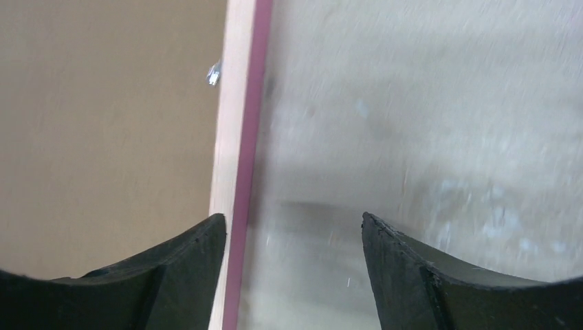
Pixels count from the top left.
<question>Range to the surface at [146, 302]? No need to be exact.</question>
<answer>7 centimeters</answer>
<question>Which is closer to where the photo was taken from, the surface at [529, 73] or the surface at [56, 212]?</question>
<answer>The surface at [529, 73]</answer>
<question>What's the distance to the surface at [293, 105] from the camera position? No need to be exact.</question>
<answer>17 centimeters</answer>
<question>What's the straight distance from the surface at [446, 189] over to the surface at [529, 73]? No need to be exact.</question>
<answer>6 centimeters</answer>
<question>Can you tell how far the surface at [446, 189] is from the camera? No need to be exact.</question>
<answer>15 centimeters</answer>
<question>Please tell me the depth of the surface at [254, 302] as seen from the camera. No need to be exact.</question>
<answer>19 centimeters</answer>
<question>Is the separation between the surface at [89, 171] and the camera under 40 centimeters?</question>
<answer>Yep</answer>
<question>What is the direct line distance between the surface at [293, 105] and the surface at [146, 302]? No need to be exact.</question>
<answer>12 centimeters</answer>
